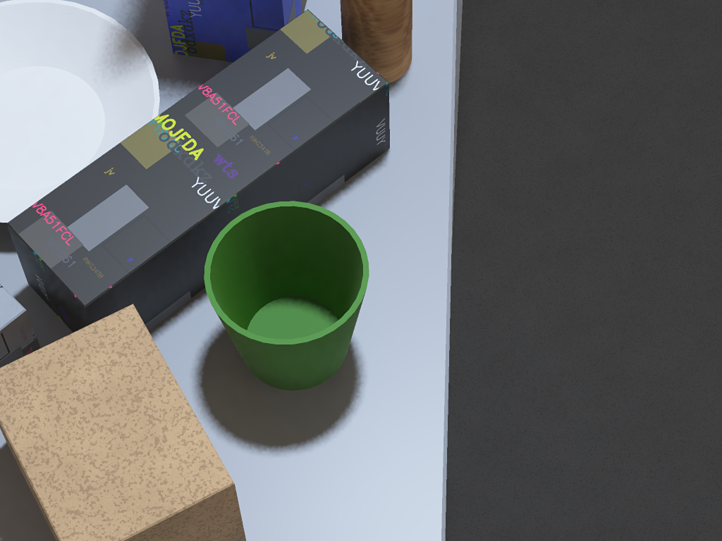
**Question:** For this image, determine the depth of the spot at pixel <204, 236>. Report lengths in cm.
**Answer:** Around 97.2 cm

**Question:** What's the depth to the box at <204, 176> (cm)?
**Answer:** Around 97.2 cm

**Question:** Tell me the distance from the viewpoint to the cup at <288, 290>. Report lengths in cm.
**Answer:** Around 100.2 cm

**Question:** How far off is the spot at pixel <92, 81> from whoever took this picture (cm)?
**Answer:** Around 107.8 cm

**Question:** I want to know how far the spot at pixel <620, 39> is from the camera. Report lengths in cm.
**Answer:** Around 221.6 cm

**Question:** Estimate depth: the spot at pixel <283, 99>. Report lengths in cm.
**Answer:** Around 99.5 cm

**Question:** Say the depth of the spot at pixel <82, 151>. Report lengths in cm.
**Answer:** Around 105.5 cm

